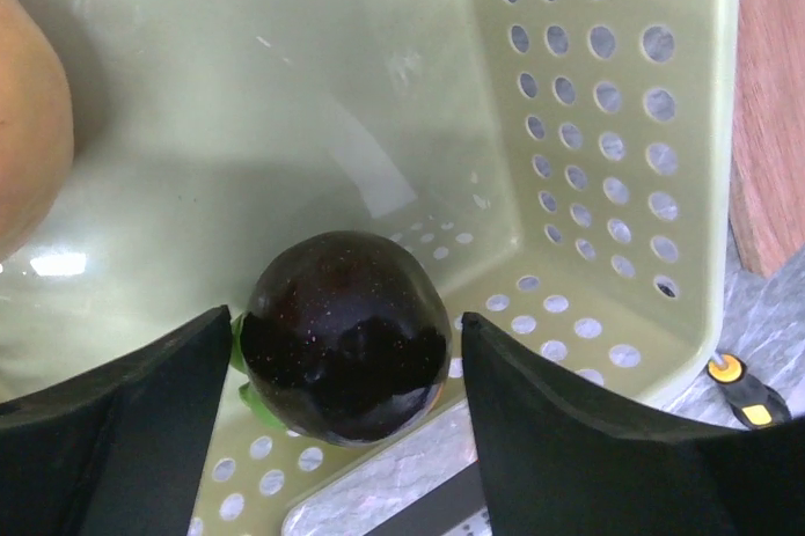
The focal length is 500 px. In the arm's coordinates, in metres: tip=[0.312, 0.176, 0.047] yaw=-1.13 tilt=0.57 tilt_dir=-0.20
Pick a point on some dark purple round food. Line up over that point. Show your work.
Dark purple round food: pixel (344, 332)
Going straight down, the gripper lands at: (343, 318)
Error right in the picture ≈ -0.006 m
Error up in the picture ≈ 0.007 m (measured parallel to the ground, though from here the point appears below the landing spot)
Picture right, in the arm's axes = (cos(yaw), sin(yaw)) = (cos(-1.13), sin(-1.13)) = (0.427, -0.904)
Picture up, in the arm's axes = (-sin(yaw), cos(yaw)) = (0.904, 0.427)
Move = error right · picture right + error up · picture up = -0.006 · (0.427, -0.904) + 0.007 · (0.904, 0.427) = (0.004, 0.008) m
Target = tip + move = (0.312, 0.176) + (0.004, 0.008) = (0.316, 0.184) m
Length of the move = √(0.004² + 0.008²) = 0.009 m
Lined up to begin with (within 0.02 m)? 0.009 < 0.02, so yes
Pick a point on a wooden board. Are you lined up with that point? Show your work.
Wooden board: pixel (788, 153)
Going straight down, the gripper lands at: (343, 318)
Error right in the picture ≈ 0.243 m
Error up in the picture ≈ 0.023 m
Picture right, in the arm's axes = (cos(yaw), sin(yaw)) = (cos(-1.13), sin(-1.13)) = (0.427, -0.904)
Picture up, in the arm's axes = (-sin(yaw), cos(yaw)) = (0.904, 0.427)
Move = error right · picture right + error up · picture up = 0.243 · (0.427, -0.904) + 0.023 · (0.904, 0.427) = (0.125, -0.210) m
Target = tip + move = (0.312, 0.176) + (0.125, -0.210) = (0.437, -0.034) m
Length of the move = √(0.125² + (-0.210)²) = 0.244 m
Lined up (within 0.02 m)? 0.244 ≥ 0.02, so no
